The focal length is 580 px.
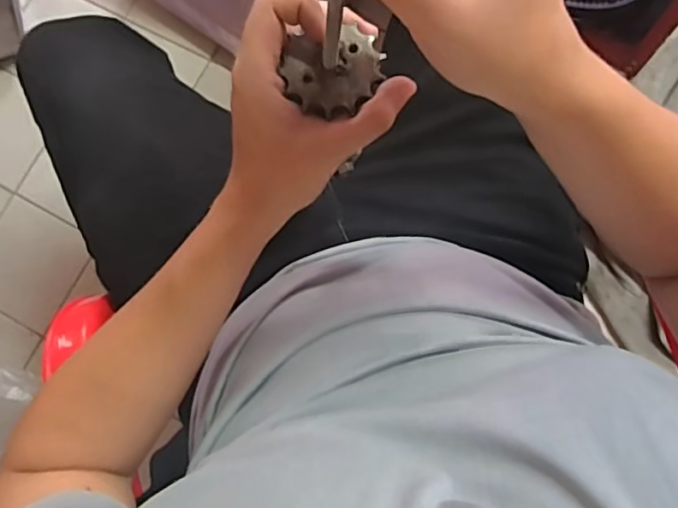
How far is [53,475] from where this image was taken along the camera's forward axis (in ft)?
1.122

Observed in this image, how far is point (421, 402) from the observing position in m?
0.286

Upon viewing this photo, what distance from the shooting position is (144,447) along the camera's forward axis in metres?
0.378

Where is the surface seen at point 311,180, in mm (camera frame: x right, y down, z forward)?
(-15, -41, 319)

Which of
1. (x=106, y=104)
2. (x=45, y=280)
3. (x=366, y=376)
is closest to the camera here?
(x=366, y=376)

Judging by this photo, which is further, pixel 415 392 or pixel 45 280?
pixel 45 280

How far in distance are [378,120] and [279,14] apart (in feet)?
0.237

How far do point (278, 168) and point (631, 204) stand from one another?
18.5 centimetres

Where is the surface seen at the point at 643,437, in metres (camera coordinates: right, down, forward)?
(0.119, 0.072, 0.228)

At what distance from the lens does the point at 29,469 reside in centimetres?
34.6

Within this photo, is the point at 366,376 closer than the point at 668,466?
No

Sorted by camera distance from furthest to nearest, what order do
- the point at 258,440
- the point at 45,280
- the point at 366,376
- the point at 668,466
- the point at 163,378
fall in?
the point at 45,280, the point at 163,378, the point at 366,376, the point at 258,440, the point at 668,466

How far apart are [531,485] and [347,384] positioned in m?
0.124

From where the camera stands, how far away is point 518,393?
266mm

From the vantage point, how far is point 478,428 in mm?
253

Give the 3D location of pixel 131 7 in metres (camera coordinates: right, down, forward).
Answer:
(-0.396, -0.471, 1.110)

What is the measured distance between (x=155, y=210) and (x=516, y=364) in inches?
12.67

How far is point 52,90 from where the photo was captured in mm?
555

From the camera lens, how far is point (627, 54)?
0.949 metres

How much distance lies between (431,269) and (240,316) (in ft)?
0.457

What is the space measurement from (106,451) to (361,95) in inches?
10.11

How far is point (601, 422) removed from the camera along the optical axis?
0.238 m

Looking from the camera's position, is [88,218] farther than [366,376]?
Yes
